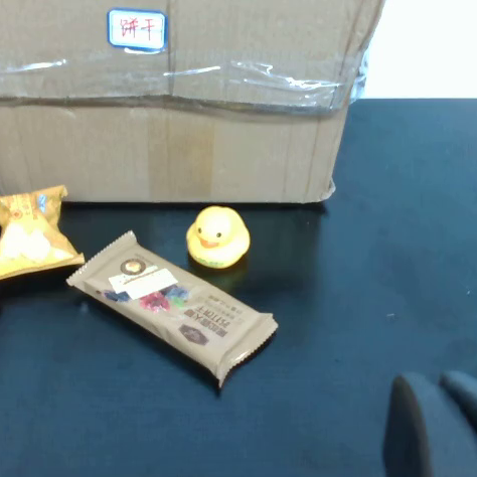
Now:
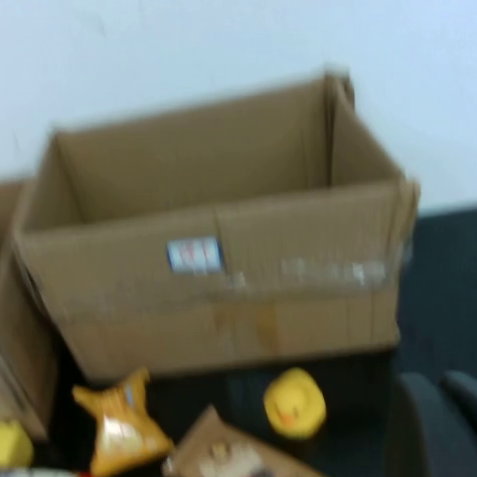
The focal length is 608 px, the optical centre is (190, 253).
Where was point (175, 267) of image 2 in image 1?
[114, 46]
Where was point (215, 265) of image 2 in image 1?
[159, 50]
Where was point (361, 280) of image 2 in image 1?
[310, 97]
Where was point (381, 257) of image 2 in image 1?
[336, 71]
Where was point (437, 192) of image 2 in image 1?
[391, 81]
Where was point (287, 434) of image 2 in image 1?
[205, 260]
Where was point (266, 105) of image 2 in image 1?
out of view
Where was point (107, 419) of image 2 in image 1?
[13, 221]
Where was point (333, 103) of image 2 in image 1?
out of view
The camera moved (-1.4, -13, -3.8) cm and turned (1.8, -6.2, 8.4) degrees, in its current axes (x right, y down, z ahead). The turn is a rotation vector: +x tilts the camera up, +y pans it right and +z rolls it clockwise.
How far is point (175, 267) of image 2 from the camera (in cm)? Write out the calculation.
In image 1: (114, 46)
Lens distortion: small
Corrected for the turn = (114, 46) rotated by (-1.8, 6.2, -8.4) degrees = (153, 77)
Disparity in y = 77 - 267 = -190 px
Pixels from centre = 77 - 253 = -176 px
Depth = (focal length × move down - pixels from centre × move ahead) / disparity = (608 × (-13) - (-176) × (-3.8)) / (-190) = (-7904 - 668.8) / (-190) = -8572.8 / (-190) = 45.1 cm
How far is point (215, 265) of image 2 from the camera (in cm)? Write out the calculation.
In image 1: (159, 50)
Lens distortion: small
Corrected for the turn = (159, 50) rotated by (-1.8, 6.2, -8.4) degrees = (197, 73)
Disparity in y = 73 - 265 = -192 px
Pixels from centre = 73 - 253 = -180 px
Depth = (focal length × move down - pixels from centre × move ahead) / disparity = (608 × (-13) - (-180) × (-3.8)) / (-192) = (-7904 - 684) / (-192) = -8588 / (-192) = 44.7 cm
